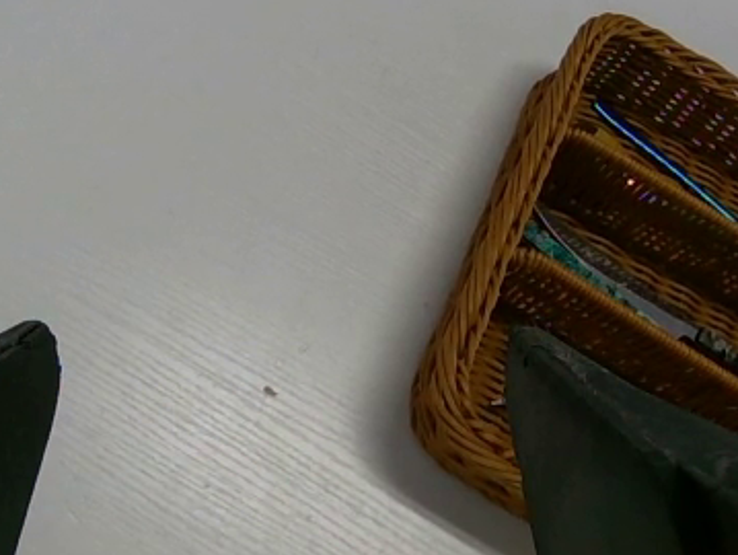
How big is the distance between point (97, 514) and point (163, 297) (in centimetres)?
10.7

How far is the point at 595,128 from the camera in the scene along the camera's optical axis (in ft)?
1.678

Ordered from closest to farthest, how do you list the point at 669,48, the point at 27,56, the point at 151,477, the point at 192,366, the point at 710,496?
the point at 710,496 < the point at 151,477 < the point at 192,366 < the point at 27,56 < the point at 669,48

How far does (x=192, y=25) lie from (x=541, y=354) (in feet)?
1.269

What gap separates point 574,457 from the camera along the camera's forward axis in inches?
4.46

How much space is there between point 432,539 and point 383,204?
17.9cm

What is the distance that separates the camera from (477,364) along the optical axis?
1.404 feet

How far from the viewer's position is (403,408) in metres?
0.417

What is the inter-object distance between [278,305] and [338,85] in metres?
0.144

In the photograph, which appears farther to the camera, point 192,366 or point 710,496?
point 192,366

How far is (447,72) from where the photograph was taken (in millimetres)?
505

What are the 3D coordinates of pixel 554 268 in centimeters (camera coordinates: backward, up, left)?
(-39.8, 0.5, -8.9)

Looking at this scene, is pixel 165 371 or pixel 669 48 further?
pixel 669 48

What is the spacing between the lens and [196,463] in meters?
0.373

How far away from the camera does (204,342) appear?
39.5cm

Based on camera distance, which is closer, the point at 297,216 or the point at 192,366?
the point at 192,366

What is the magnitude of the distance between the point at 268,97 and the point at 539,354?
1.169 feet

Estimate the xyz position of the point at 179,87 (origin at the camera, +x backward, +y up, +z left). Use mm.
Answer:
(-442, 106, 106)

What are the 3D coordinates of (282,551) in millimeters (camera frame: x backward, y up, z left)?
(-372, -126, 40)

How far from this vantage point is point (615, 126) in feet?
1.701

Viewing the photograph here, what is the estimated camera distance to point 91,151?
411mm

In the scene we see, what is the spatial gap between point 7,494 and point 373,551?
287 millimetres

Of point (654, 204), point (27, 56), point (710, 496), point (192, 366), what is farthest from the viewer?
point (654, 204)
